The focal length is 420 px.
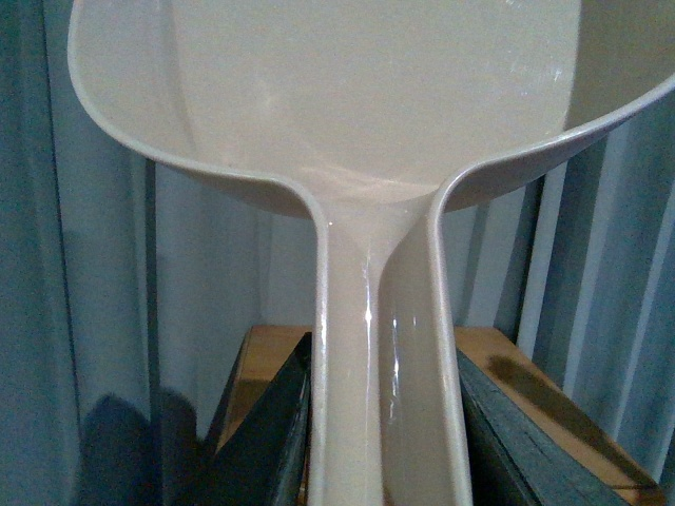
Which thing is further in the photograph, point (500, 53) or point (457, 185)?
point (500, 53)

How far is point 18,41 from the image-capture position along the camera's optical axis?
0.513m

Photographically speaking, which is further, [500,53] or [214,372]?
[214,372]

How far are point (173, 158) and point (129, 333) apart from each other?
0.657m

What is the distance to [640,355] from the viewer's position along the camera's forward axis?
0.778 m

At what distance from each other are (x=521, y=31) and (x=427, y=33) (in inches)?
1.52

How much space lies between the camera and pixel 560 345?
2.612ft

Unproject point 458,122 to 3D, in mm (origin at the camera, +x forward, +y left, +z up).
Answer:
(172, -50, 56)

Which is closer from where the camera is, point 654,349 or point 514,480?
point 514,480

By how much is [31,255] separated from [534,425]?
0.712 metres

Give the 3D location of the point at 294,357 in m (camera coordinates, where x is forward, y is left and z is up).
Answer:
(0.091, 0.009, -0.021)

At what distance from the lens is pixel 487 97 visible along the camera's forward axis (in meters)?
0.173

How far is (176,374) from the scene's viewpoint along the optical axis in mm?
669

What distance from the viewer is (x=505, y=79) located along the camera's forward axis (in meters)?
0.173

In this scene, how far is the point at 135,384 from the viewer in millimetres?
703

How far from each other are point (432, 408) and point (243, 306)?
709mm

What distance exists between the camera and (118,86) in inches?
6.14

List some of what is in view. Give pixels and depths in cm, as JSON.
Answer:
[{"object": "pinkish-beige dustpan", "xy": [369, 127], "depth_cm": 17.6}]
